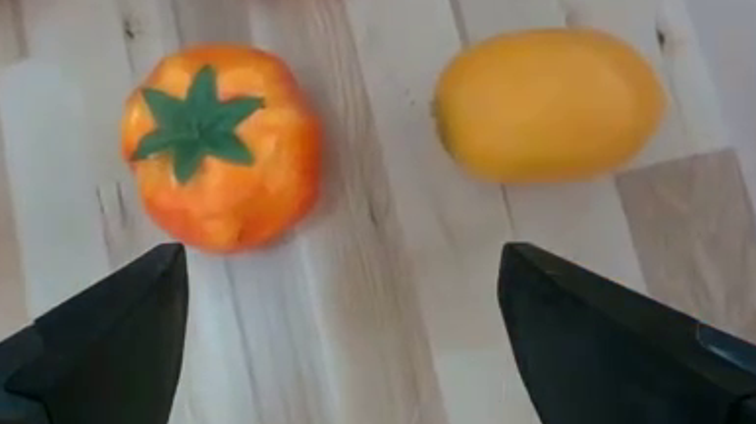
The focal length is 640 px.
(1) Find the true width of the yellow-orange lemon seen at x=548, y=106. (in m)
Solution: 0.053 m
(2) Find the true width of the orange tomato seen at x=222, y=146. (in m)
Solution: 0.069 m
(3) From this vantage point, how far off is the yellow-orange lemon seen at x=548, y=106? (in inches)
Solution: 8.4 in
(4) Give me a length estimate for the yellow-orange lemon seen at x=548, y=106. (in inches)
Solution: 3.1 in
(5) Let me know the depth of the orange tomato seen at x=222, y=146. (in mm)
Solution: 224 mm
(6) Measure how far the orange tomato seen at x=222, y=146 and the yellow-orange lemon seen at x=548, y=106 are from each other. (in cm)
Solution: 11.2 cm
